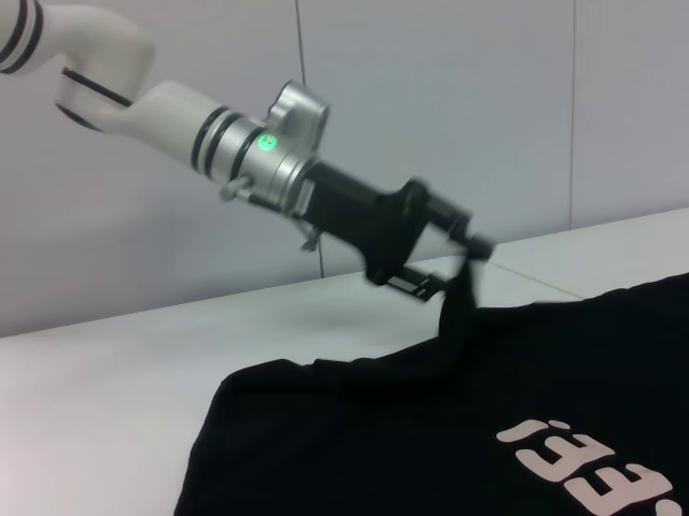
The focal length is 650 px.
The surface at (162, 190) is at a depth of 75 cm.
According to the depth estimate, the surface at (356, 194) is 51 cm from the camera.
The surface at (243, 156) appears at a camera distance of 52 cm.
